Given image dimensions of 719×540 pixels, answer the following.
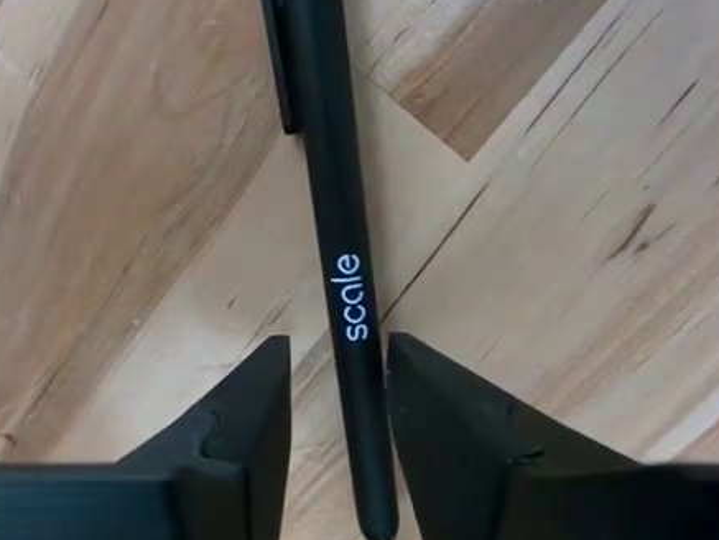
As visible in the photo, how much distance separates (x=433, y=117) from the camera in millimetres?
102

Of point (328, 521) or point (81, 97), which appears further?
point (328, 521)

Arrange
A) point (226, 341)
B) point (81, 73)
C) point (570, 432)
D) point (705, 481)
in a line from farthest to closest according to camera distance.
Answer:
point (226, 341) > point (81, 73) > point (570, 432) > point (705, 481)

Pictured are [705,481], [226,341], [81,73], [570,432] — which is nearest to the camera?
[705,481]

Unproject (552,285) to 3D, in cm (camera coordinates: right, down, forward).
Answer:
(4.0, 0.3, 11.7)

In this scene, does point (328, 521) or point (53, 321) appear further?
point (328, 521)

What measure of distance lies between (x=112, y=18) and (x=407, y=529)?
131mm

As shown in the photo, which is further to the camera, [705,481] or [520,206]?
[520,206]

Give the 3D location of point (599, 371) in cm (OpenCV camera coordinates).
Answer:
(5.3, 2.3, 12.5)

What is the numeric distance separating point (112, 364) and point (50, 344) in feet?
0.04

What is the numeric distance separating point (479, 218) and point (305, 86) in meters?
0.04

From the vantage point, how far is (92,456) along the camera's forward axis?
118 millimetres

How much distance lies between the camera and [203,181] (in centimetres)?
10.0

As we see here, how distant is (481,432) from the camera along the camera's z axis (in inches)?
2.70

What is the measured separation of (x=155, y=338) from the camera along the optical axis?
0.11 meters

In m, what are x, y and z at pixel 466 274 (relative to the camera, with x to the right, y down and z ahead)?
(0.022, 0.001, 0.113)

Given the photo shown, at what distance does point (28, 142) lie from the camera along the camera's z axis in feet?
0.31

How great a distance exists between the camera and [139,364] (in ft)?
0.36

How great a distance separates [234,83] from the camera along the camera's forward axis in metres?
0.10

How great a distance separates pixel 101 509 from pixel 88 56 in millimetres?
84

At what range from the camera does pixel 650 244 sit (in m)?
0.12

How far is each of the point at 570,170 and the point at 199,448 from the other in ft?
0.28

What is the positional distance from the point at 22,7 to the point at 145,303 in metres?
0.06
